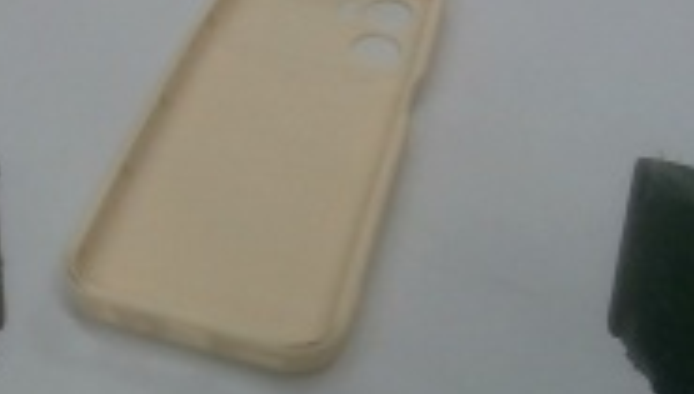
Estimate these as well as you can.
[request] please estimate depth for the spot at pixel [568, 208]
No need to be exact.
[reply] 25 centimetres
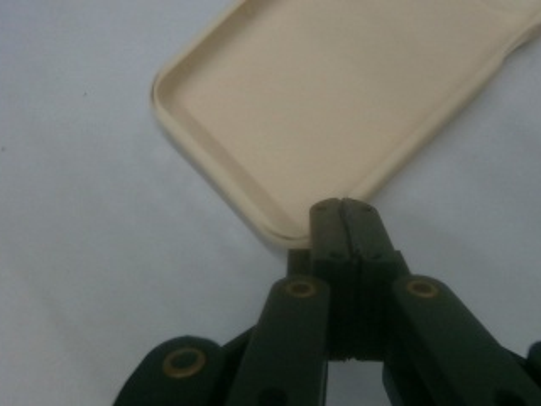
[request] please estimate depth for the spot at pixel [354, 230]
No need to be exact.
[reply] 8 centimetres
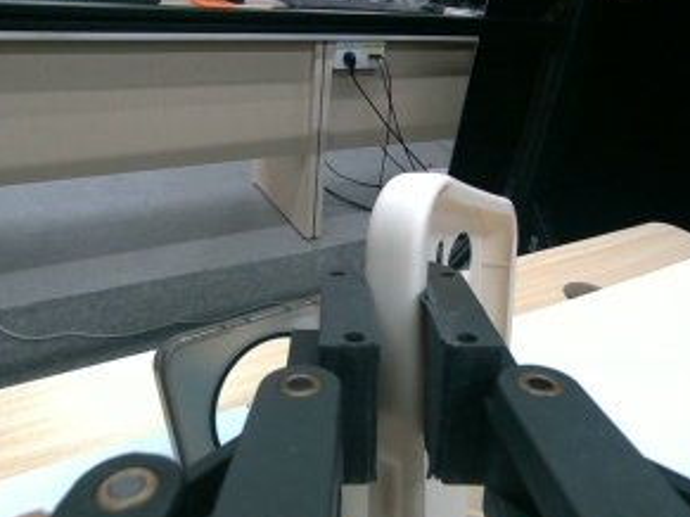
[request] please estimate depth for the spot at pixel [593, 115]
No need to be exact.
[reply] 130 centimetres
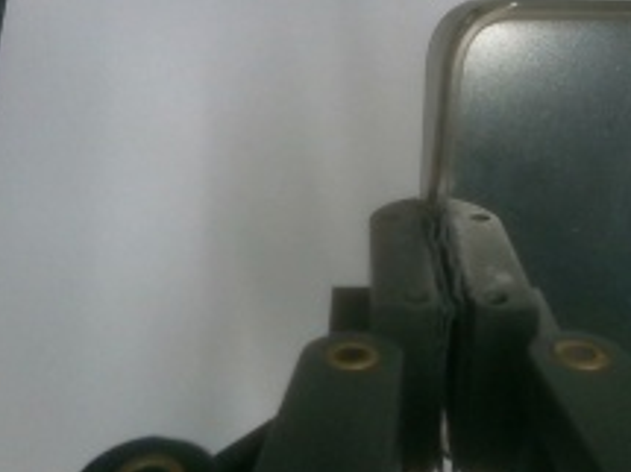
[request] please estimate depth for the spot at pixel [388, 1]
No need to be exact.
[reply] 23 centimetres
